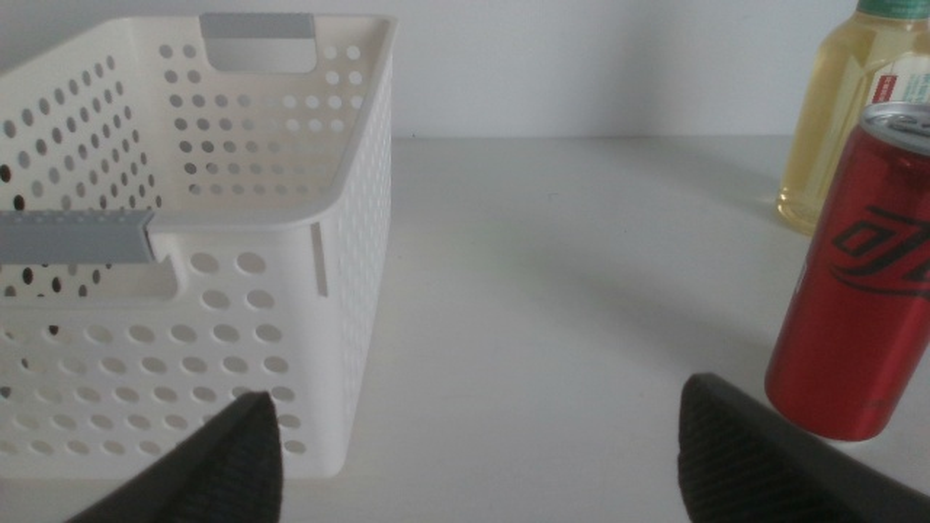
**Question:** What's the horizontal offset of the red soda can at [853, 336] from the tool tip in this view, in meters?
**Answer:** 0.157 to the right

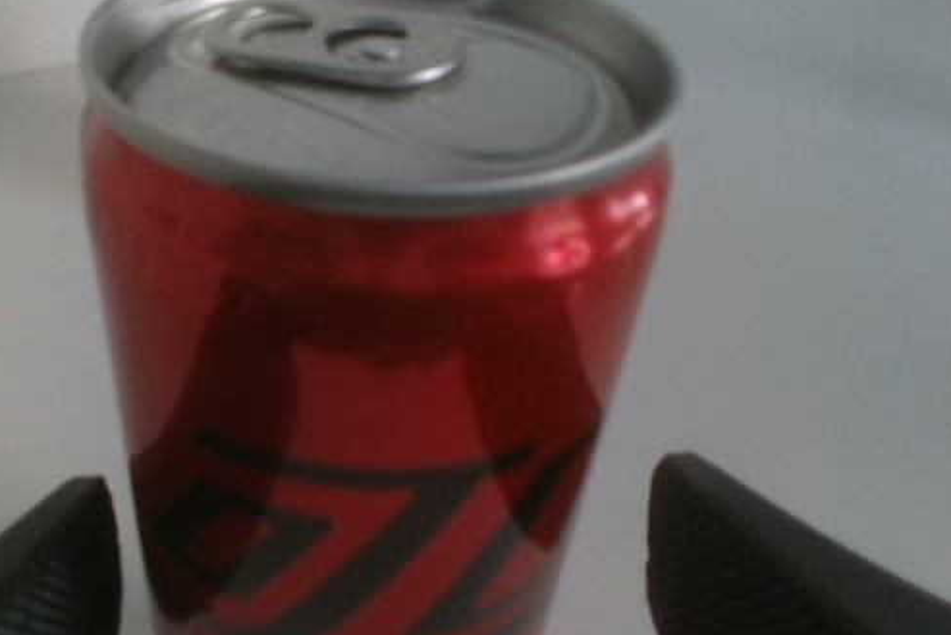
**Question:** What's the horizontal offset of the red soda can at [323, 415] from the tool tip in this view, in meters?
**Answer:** 0.013 to the left

